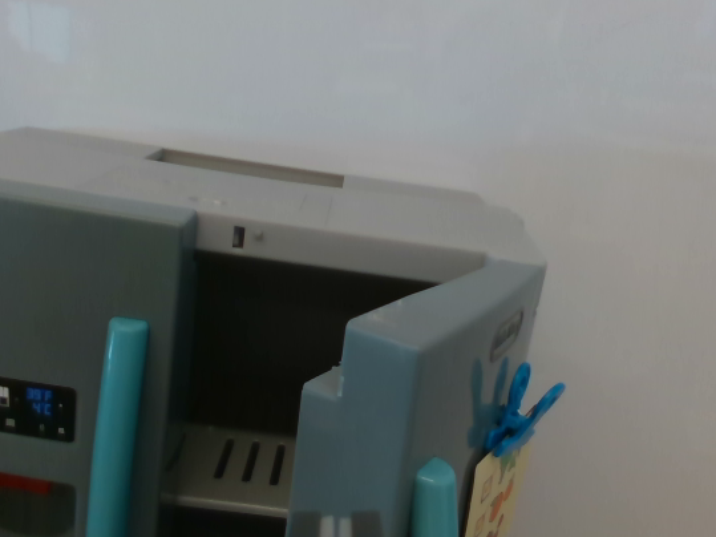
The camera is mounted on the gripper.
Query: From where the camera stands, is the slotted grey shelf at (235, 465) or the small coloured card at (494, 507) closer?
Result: small coloured card
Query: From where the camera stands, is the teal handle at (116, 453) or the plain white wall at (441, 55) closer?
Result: teal handle
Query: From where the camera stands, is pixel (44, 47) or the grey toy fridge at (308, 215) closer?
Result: grey toy fridge at (308, 215)
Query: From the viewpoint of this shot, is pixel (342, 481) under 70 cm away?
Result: yes
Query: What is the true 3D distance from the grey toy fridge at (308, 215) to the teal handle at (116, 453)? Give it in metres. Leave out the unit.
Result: 0.150
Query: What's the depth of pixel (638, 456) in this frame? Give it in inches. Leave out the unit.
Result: 24.9
